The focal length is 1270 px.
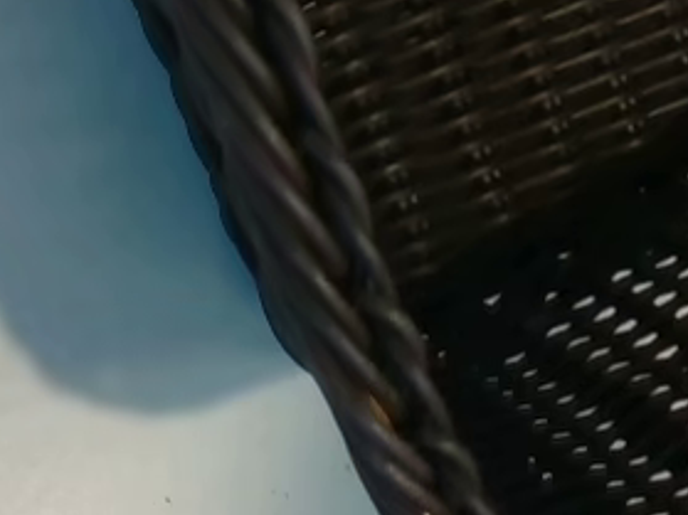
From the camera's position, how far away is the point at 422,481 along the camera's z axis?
15.3 cm

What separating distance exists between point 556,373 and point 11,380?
0.083m

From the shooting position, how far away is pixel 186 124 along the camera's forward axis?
0.198 metres

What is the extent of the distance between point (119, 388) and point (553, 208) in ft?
0.254

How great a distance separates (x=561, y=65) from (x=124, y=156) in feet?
0.243

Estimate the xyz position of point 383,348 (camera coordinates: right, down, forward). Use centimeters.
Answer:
(0.5, 1.1, 14.9)

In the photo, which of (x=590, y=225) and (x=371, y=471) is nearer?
(x=371, y=471)

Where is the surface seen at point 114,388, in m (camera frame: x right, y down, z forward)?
(-0.035, 0.020, 0.199)

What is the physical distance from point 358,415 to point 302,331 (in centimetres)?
1.2

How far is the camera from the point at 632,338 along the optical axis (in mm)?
203

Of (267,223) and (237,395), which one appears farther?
(237,395)

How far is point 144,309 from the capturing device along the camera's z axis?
200 millimetres

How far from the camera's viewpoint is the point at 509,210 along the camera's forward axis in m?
0.213

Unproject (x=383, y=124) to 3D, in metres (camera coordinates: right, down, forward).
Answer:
(0.006, -0.021, 0.201)

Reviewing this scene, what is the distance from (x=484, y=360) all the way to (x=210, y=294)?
0.150ft

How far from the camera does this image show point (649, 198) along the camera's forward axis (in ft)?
0.727

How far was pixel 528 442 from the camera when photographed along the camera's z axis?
0.624ft

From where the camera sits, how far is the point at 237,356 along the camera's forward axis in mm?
210

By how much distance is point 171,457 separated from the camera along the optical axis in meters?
0.206

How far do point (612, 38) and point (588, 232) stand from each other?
0.034 m

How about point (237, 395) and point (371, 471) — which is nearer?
point (371, 471)
